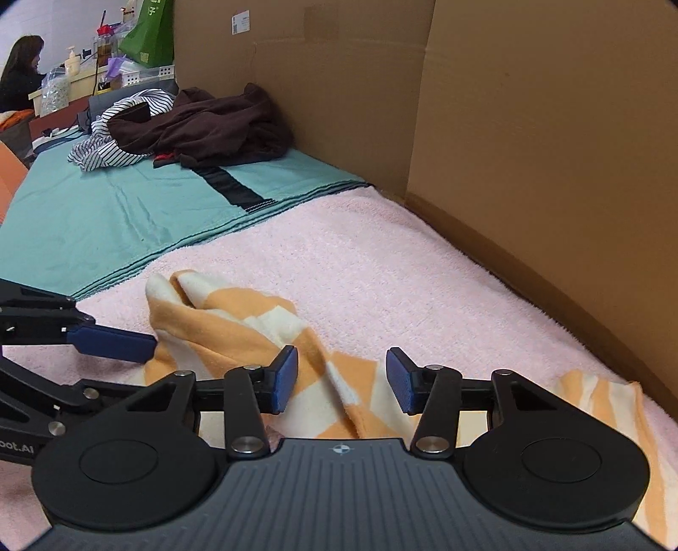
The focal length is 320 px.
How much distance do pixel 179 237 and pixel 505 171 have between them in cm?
26.0

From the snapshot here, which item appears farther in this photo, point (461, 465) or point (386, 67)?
point (386, 67)

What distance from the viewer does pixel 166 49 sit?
2.170 ft

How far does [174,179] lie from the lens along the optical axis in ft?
1.125

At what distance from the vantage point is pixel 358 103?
304 millimetres

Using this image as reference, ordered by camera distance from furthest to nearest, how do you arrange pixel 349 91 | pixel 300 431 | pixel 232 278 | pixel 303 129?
1. pixel 303 129
2. pixel 349 91
3. pixel 232 278
4. pixel 300 431

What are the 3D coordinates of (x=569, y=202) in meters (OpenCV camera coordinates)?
(0.143, -0.053, 0.158)

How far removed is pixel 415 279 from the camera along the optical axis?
0.707 feet

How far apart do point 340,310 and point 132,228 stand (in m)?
0.223

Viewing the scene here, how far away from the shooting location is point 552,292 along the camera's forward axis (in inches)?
7.67

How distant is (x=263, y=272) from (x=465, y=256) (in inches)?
6.48

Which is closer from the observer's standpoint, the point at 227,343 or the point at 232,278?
the point at 227,343

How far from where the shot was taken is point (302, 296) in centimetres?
19.8

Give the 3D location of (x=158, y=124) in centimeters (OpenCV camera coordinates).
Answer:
(-30.2, -26.4, 39.7)

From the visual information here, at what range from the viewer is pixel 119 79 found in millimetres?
691

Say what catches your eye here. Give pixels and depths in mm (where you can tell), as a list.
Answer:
- black-and-white striped garment (106, 148): 350 mm
- person (21, 71)
- pink towel (381, 263): 226 mm
- cardboard wall (529, 148): 166 mm
- orange-and-white striped cloth (237, 321): 139 mm
- dark maroon garment (211, 126): 362 mm

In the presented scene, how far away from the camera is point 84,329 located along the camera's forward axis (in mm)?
122

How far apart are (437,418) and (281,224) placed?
21.9 centimetres
